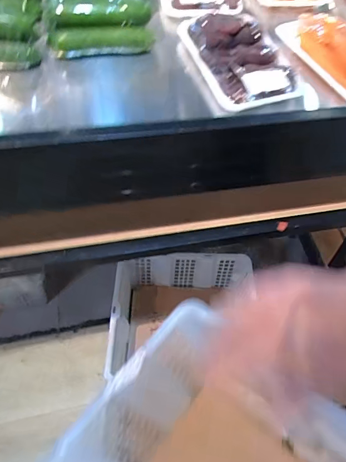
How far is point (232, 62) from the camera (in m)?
0.512
